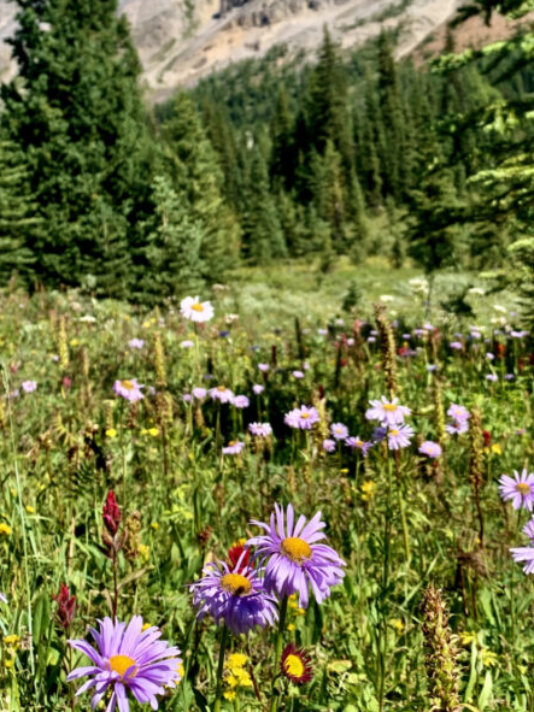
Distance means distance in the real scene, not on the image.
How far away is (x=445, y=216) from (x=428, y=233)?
0.35 metres

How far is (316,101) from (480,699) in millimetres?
70193

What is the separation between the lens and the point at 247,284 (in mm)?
31620

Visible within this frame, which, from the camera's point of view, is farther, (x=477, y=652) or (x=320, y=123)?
(x=320, y=123)

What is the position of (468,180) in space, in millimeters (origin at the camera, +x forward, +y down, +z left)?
(5643, -1747, -1999)

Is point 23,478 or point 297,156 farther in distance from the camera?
point 297,156

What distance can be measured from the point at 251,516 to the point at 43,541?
95cm

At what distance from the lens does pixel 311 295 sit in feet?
99.1

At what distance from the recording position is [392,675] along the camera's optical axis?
8.61ft

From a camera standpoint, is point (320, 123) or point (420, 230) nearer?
point (420, 230)

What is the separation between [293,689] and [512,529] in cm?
142

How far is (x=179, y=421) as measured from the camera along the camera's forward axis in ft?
15.8

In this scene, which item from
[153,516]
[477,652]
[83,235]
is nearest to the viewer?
[477,652]

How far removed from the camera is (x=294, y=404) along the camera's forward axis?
5475 mm

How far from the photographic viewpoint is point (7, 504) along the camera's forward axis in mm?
3226

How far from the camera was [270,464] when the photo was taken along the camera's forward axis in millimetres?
3847

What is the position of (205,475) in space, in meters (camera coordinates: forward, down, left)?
(3.97, 0.71, 0.36)

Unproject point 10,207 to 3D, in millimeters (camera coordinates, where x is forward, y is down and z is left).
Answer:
(15902, -3851, 6445)

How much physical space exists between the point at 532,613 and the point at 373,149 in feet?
230

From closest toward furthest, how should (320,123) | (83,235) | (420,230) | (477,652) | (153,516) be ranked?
(477,652) < (153,516) < (420,230) < (83,235) < (320,123)

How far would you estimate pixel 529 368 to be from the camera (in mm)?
6175

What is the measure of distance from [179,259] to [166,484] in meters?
12.3

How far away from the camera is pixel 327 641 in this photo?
2.83 meters
